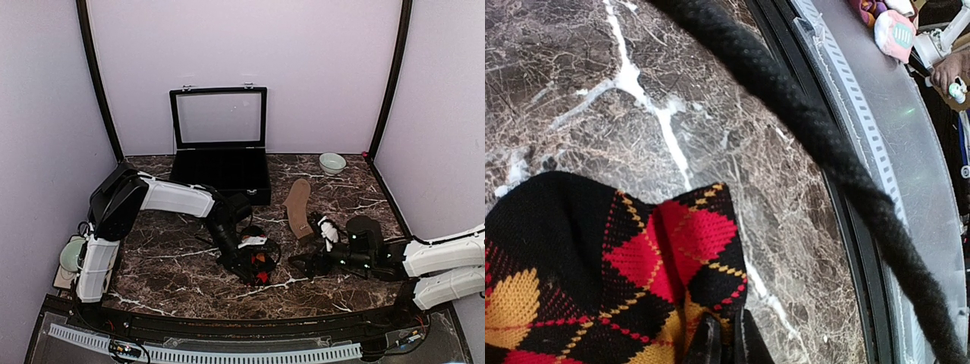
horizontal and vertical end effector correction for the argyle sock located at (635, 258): Left: 3 cm, then up: 3 cm.
